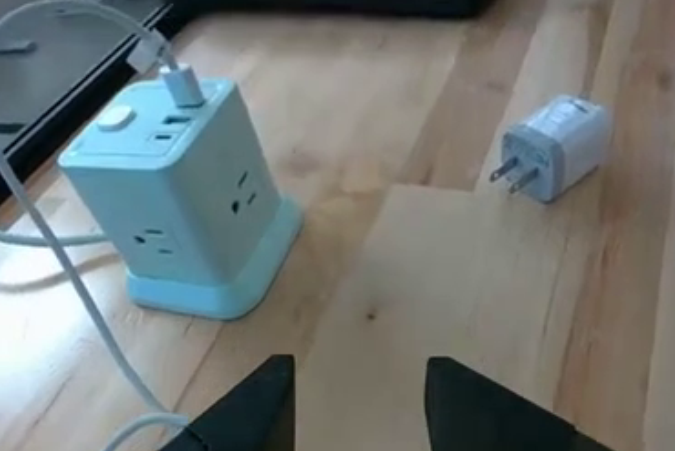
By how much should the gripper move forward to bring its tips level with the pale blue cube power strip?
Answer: 144 mm
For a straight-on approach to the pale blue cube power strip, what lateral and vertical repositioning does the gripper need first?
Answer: Left: 61 mm, up: 6 mm
